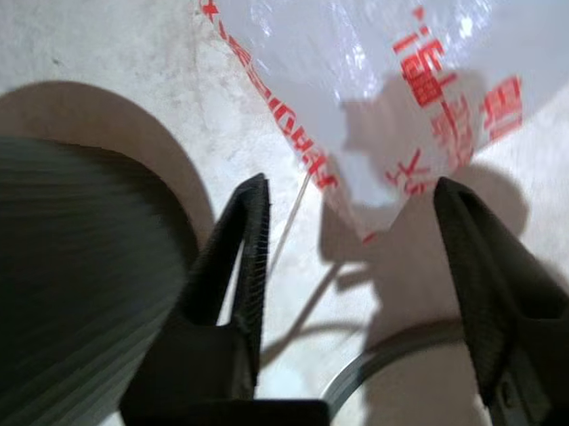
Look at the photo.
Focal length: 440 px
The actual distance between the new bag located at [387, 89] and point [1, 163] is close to 18.1 cm.
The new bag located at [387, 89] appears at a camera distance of 19.6 cm.
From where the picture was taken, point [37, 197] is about 21.4 cm away.
